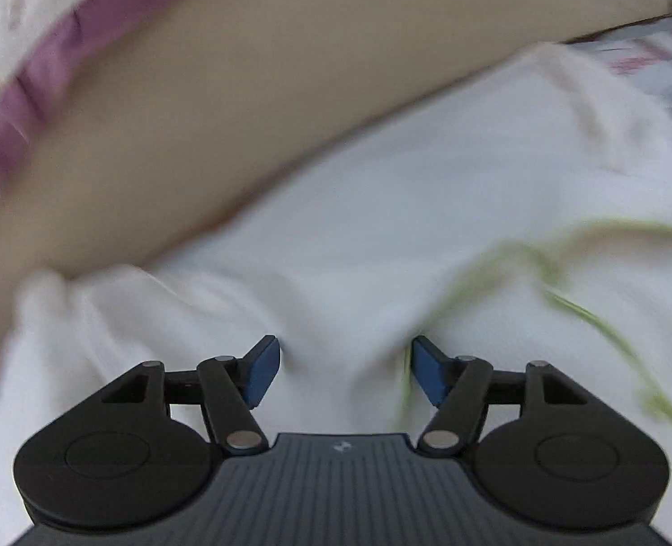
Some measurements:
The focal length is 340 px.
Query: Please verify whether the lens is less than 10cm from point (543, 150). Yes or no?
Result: No.
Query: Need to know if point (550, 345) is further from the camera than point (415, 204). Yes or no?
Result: No.
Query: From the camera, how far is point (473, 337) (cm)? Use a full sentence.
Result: The distance from the camera to point (473, 337) comes out to 15.7cm.
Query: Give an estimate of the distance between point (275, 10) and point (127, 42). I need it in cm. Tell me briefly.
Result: The distance separating point (275, 10) and point (127, 42) is roughly 10.2cm.
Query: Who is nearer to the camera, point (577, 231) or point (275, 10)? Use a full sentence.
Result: In the comparison between point (577, 231) and point (275, 10), the closer to the camera is point (577, 231).
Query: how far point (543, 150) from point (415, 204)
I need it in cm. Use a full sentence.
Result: A straight line from point (543, 150) to point (415, 204) would be 11.1cm long.
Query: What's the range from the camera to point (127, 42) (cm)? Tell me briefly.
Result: Looking through the camera, point (127, 42) is about 14.5cm away.
